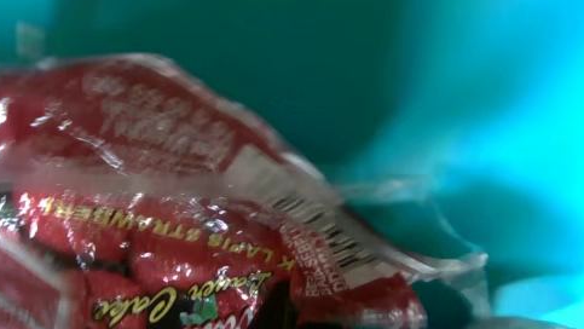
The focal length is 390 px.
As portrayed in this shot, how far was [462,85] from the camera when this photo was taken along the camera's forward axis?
72 mm

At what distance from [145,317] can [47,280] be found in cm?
2.7

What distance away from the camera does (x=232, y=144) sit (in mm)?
87

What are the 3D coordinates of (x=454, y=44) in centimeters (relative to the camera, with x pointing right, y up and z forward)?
(2.9, 2.1, 6.8)

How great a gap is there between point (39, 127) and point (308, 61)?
6.6 centimetres

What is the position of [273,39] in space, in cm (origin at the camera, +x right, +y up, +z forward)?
(-0.3, 2.3, 7.3)

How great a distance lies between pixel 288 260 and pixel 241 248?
0.039ft

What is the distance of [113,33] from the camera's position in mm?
78

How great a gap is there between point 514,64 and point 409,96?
19 mm

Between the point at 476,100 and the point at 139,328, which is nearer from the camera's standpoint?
the point at 476,100

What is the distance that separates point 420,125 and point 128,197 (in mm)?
69

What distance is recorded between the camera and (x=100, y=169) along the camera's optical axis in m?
0.093

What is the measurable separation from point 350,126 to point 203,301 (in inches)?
2.31

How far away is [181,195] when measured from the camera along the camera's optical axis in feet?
0.307

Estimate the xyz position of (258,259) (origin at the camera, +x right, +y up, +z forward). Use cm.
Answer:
(-0.8, -2.3, 9.6)

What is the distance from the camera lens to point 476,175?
0.264 ft

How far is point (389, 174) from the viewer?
84mm

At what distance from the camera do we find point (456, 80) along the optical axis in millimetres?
71

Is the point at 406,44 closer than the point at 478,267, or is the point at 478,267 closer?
the point at 406,44

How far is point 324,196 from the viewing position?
3.49 inches

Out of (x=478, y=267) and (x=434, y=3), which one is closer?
(x=434, y=3)
